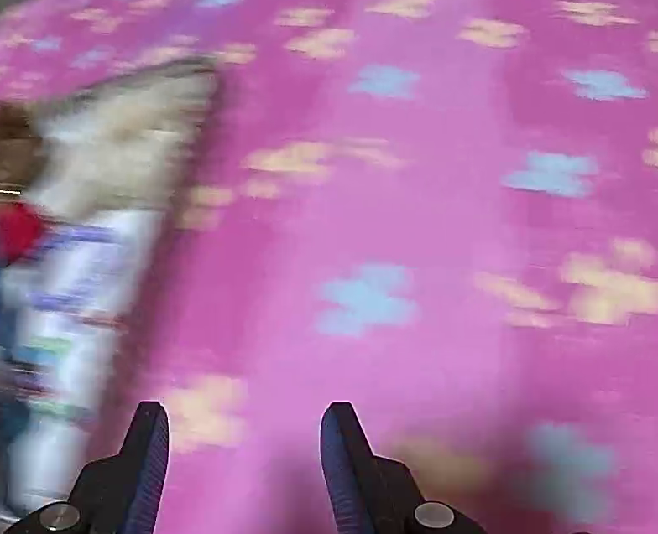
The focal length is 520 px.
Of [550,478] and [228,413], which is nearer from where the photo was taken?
[550,478]

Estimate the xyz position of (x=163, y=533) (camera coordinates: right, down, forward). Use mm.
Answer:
(-67, 114, 191)

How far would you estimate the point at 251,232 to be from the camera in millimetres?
279

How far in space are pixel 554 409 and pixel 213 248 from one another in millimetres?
191

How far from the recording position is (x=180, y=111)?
319 millimetres

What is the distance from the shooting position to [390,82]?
32.9cm

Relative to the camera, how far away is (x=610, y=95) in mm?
279

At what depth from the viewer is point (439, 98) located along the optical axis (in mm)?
309

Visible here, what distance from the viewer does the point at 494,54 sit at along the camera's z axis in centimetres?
32.4

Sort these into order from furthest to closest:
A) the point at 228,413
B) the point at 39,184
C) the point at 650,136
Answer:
1. the point at 39,184
2. the point at 650,136
3. the point at 228,413

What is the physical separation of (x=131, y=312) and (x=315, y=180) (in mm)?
127

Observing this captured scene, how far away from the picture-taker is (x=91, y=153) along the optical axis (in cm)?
30.9

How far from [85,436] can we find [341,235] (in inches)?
6.14

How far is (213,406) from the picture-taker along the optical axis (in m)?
0.223

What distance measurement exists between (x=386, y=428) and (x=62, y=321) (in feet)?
0.637

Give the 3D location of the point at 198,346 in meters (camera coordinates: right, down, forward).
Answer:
(-0.063, 0.039, 0.244)

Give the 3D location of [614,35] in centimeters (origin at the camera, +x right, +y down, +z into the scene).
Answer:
(21.8, -16.8, 31.2)

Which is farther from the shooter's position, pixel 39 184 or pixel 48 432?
pixel 39 184

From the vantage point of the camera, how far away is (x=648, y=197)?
23.3 centimetres

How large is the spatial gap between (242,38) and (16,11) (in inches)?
21.94

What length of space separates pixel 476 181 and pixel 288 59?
194 mm

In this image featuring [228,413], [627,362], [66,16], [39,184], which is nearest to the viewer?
[627,362]

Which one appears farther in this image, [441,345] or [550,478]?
[441,345]
